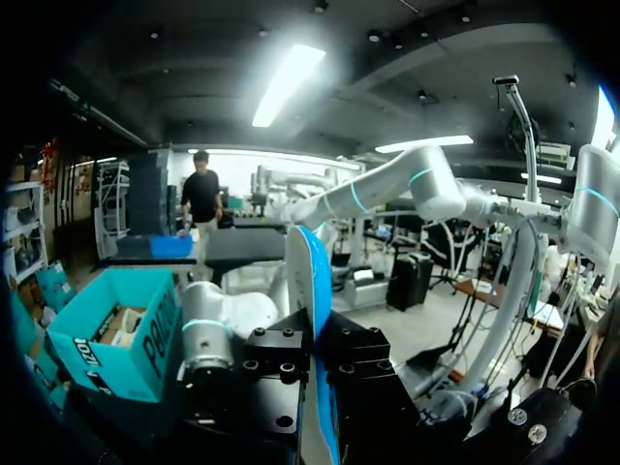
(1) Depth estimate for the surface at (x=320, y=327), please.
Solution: 3.8 in
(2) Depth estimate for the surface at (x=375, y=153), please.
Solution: 184.5 in
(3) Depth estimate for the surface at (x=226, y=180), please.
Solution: 179.4 in
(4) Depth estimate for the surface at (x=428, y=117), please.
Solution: 109.5 in
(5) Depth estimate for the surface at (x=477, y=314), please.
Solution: 71.1 in
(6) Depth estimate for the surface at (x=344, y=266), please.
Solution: 92.8 in
